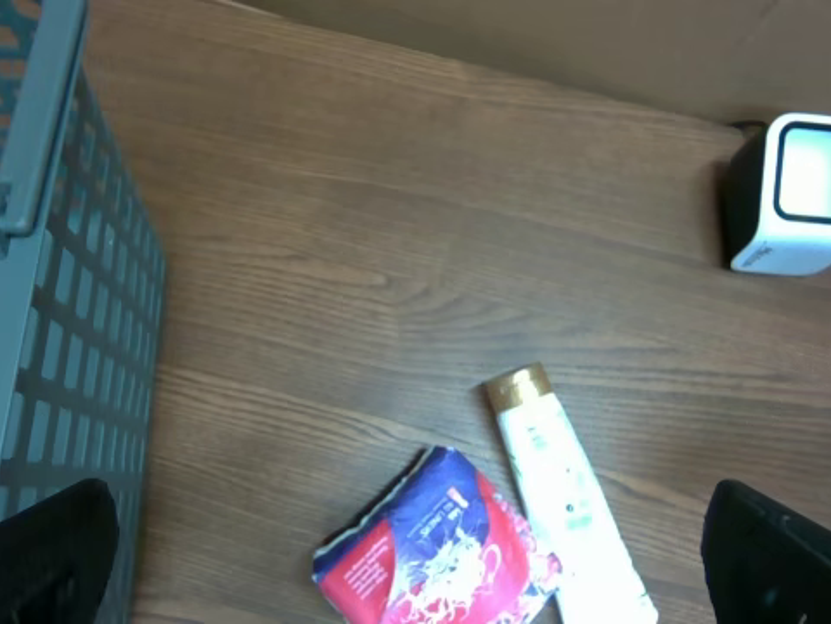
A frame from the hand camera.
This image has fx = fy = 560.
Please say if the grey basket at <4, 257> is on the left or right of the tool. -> Left, that's it.
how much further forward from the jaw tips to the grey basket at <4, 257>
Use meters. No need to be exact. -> 0.12 meters along the approach axis.
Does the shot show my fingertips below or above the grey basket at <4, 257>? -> The fingertips appear below the grey basket at <4, 257> in the shot.
